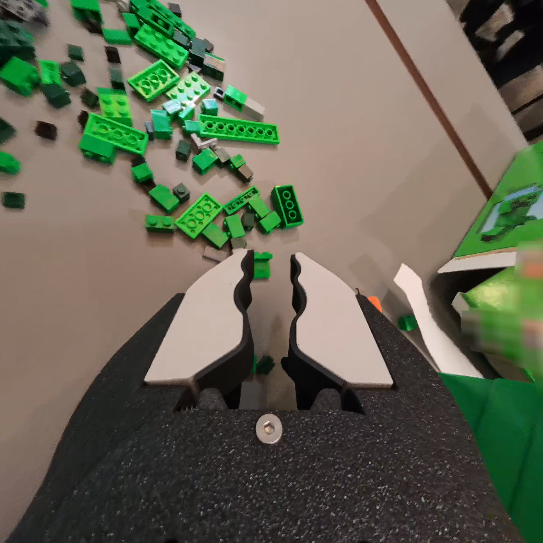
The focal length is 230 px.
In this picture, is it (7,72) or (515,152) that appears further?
(515,152)

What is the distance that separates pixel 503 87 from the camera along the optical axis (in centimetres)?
193.0

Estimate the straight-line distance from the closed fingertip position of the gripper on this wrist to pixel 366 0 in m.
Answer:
0.35

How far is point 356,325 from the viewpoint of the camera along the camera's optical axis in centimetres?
8.0

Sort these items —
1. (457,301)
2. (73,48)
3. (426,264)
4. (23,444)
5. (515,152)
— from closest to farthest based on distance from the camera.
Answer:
(23,444)
(73,48)
(457,301)
(426,264)
(515,152)

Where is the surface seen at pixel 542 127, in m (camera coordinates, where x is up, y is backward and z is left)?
(0.771, -1.220, -1.453)

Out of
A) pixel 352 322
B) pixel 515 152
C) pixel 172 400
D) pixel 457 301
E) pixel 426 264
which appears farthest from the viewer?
pixel 515 152

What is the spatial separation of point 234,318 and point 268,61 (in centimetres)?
24.0

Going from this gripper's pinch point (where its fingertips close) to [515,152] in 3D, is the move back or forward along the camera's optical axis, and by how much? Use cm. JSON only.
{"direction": "forward", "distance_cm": 19.5}

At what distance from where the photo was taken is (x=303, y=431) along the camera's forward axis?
1.93 inches

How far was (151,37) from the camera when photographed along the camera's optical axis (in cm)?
16.3

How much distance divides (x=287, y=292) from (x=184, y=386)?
121mm

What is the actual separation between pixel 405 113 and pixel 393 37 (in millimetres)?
104

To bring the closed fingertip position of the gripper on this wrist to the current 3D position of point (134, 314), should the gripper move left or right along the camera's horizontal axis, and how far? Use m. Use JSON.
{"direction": "left", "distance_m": 0.083}

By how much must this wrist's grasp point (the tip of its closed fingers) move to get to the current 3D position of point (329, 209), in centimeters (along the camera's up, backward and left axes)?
(4.5, -5.9, -5.1)

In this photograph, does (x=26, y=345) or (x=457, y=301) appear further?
(x=457, y=301)

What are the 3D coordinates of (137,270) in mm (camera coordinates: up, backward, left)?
(1, -142, 84)

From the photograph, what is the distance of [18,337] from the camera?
11.8cm

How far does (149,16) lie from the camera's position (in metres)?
0.16

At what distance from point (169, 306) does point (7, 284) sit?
106mm

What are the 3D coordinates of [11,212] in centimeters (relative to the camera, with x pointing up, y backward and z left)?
(3.3, -12.5, 14.3)

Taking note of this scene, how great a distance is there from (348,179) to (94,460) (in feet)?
0.78

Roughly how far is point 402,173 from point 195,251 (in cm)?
23.1

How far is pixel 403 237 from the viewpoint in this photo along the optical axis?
0.755ft

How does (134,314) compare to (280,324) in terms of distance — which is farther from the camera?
(280,324)

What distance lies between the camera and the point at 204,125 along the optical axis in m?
0.17

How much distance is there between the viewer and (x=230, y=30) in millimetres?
196
